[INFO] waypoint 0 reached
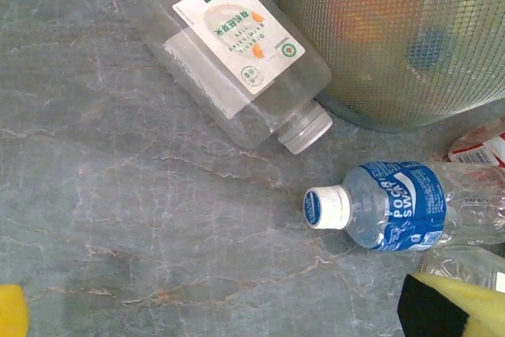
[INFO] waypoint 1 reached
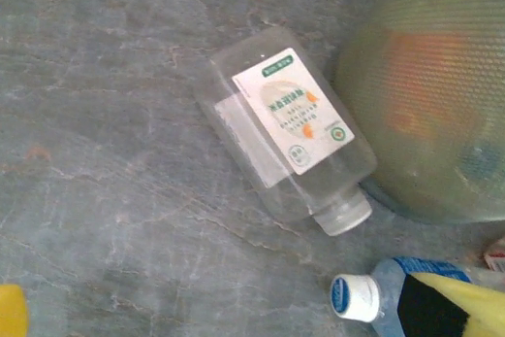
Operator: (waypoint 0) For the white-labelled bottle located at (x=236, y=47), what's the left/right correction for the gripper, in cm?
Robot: 1.7 cm to the right.
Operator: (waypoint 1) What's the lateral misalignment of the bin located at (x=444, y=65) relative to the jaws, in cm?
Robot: Looks like 13.5 cm to the right.
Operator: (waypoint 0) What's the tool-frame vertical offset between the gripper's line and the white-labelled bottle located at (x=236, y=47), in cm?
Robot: A correction of 2.1 cm up.
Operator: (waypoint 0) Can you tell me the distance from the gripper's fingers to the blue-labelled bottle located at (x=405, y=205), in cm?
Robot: 21.1 cm.
